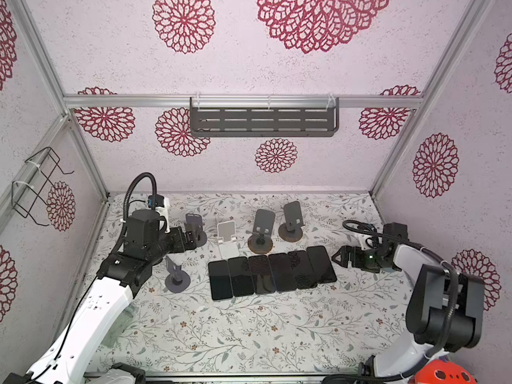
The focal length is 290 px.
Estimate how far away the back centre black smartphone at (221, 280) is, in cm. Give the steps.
Edge pixels: (221, 259), (221, 301)
Physical size ≈ 14.9 cm
Apparent size = 301 − 259 = 42 px
Depth = focal length × physical size ÷ apparent size = 290 × 14.9 ÷ 42 = 102.9 cm
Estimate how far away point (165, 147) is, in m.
1.11
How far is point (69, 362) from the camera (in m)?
0.41
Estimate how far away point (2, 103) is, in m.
0.71
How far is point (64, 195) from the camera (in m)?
0.99
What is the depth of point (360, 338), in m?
0.86
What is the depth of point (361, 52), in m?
0.85
